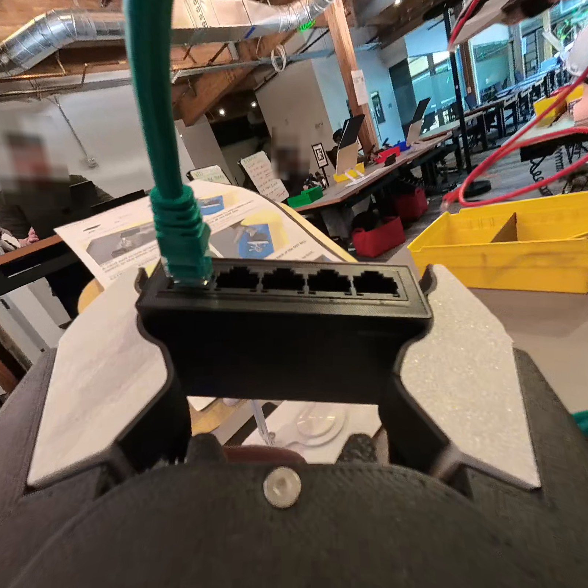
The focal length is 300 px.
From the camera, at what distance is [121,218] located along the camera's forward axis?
476 millimetres

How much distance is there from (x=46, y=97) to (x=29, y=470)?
5004mm

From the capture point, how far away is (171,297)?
8.5 centimetres

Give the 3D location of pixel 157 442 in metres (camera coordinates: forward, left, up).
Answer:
(0.068, 0.032, -0.034)

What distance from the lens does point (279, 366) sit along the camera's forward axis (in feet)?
0.320

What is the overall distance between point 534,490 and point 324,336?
0.172 feet

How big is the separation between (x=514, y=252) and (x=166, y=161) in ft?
1.988

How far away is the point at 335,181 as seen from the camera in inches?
127.13

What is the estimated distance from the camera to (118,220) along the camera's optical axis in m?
0.467

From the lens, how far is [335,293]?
0.090 meters

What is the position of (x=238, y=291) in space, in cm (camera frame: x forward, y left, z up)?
(8.8, 1.7, 0.1)

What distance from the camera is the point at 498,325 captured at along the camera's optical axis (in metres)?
0.090

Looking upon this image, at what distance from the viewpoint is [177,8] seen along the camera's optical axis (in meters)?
2.693

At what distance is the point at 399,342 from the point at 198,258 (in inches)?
2.49

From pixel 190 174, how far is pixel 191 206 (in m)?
1.534

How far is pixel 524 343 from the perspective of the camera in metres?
0.450

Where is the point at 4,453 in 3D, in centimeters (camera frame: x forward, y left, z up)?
(5.7, 5.6, -3.0)
